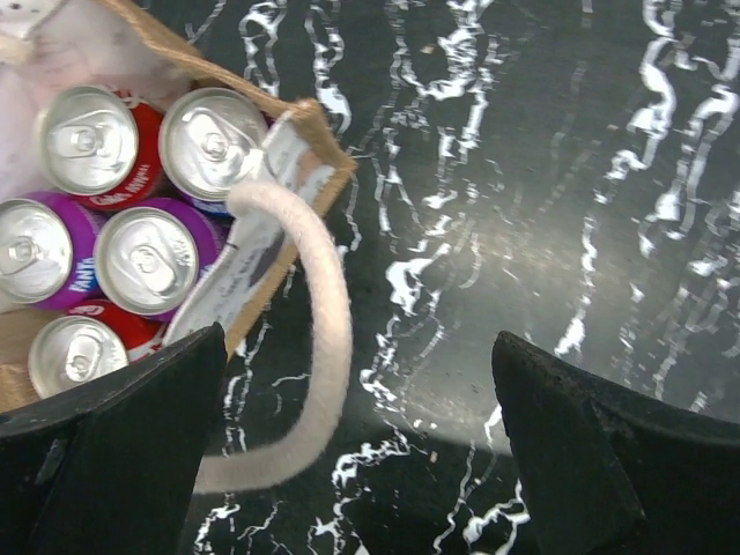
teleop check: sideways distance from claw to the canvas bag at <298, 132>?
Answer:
Left 26 mm.
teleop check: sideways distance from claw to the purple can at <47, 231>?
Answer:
Left 160 mm.
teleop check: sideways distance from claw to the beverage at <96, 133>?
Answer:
Left 131 mm.
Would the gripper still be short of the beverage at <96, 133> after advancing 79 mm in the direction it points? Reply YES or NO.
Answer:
YES.
